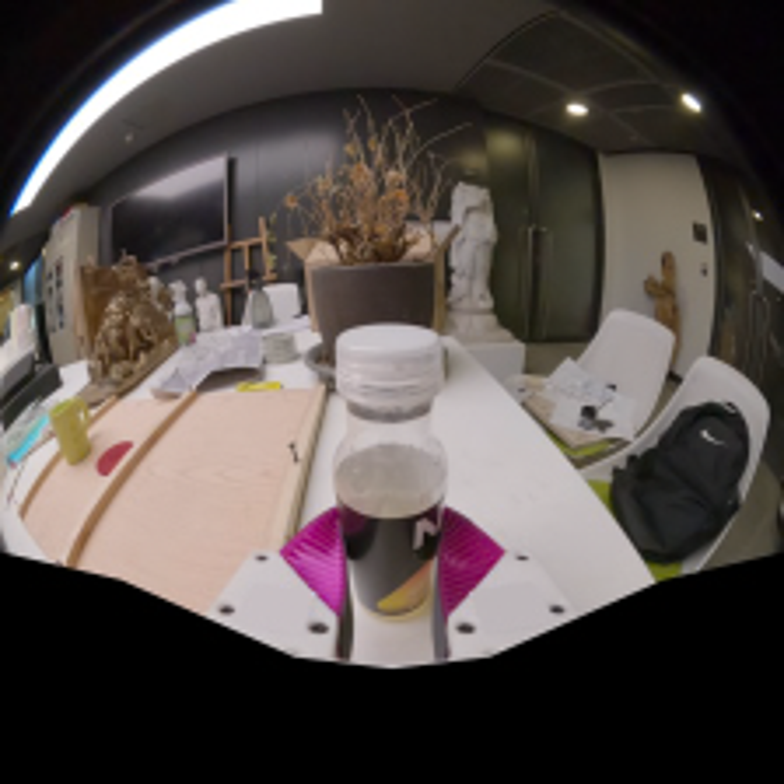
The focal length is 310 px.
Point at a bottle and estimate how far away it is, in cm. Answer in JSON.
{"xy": [390, 470], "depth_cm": 9.8}
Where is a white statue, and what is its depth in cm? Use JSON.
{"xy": [208, 306], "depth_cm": 201.6}
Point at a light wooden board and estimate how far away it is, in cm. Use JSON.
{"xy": [215, 484], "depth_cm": 29.3}
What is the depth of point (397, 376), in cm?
8.7
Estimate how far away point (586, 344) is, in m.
3.270
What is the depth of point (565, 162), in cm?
230.4
